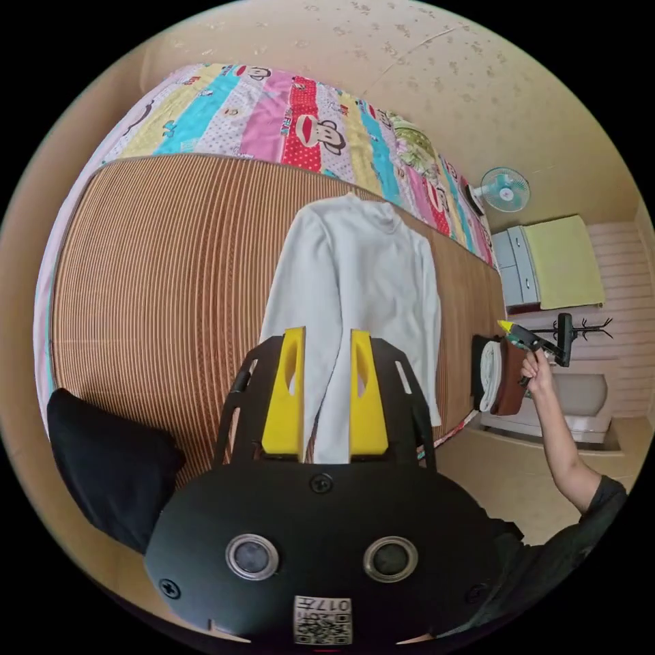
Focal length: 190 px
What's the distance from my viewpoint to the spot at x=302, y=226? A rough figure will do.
around 354 mm

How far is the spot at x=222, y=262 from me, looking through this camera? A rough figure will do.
around 291 mm

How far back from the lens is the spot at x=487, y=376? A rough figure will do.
around 715 mm

